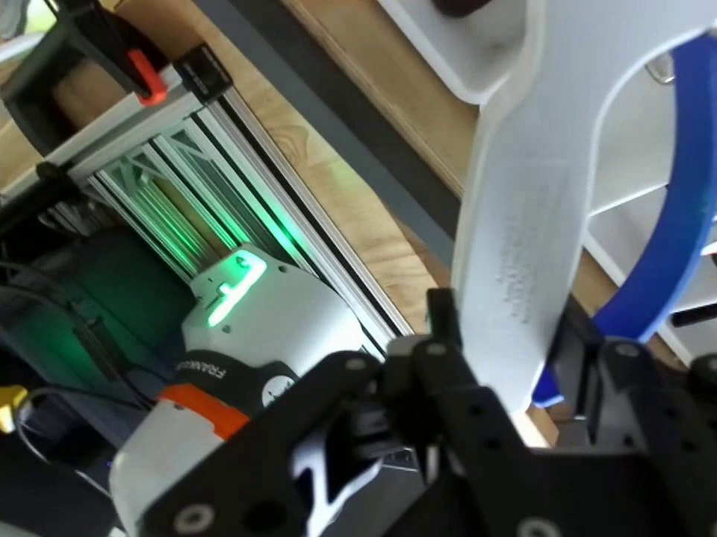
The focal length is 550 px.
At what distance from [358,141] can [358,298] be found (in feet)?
0.88

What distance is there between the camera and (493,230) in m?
0.14

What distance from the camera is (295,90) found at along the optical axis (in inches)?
11.04

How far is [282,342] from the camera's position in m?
0.49

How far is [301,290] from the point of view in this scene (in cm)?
52.1

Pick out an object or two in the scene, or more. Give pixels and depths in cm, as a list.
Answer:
- white-and-blue utensil [524,216]: 13.2 cm

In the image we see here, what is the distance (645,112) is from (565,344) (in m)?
0.21

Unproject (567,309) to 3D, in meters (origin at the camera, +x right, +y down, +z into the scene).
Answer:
(0.058, 0.011, 0.148)

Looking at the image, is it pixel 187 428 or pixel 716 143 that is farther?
pixel 187 428

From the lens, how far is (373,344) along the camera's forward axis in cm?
57.1

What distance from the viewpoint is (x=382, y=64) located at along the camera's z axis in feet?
0.98

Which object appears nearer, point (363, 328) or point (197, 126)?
point (197, 126)

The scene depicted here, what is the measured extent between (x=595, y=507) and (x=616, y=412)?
0.093ft

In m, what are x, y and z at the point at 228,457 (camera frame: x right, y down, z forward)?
(-0.022, 0.032, 0.093)

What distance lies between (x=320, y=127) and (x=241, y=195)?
222 mm

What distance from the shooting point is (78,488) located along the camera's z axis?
0.64 metres

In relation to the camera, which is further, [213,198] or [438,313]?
[213,198]

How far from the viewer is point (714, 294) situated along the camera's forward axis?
0.32 m
